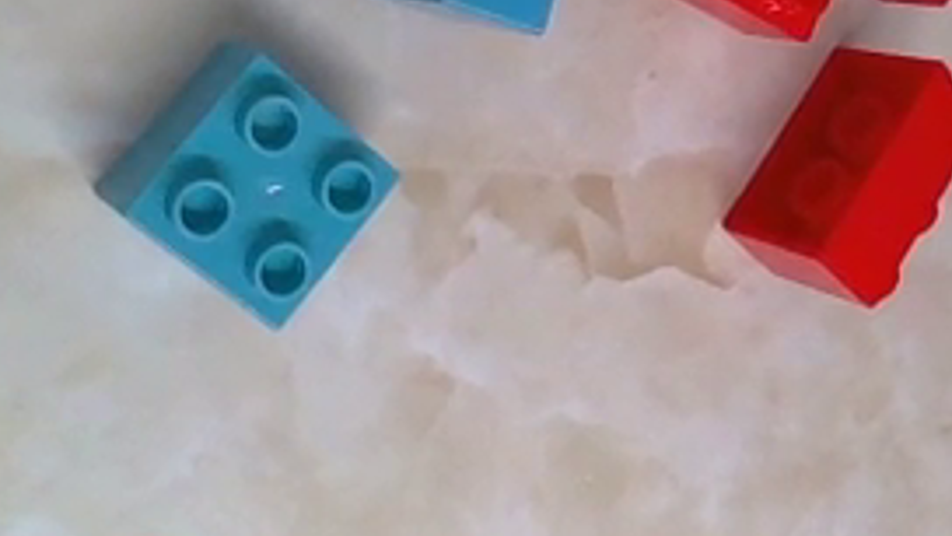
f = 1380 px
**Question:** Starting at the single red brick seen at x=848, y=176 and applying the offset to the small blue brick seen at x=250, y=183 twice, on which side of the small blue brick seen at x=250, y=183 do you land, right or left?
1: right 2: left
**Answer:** 2

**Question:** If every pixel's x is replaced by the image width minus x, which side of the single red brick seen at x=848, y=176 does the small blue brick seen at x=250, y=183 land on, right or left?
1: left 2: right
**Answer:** 2

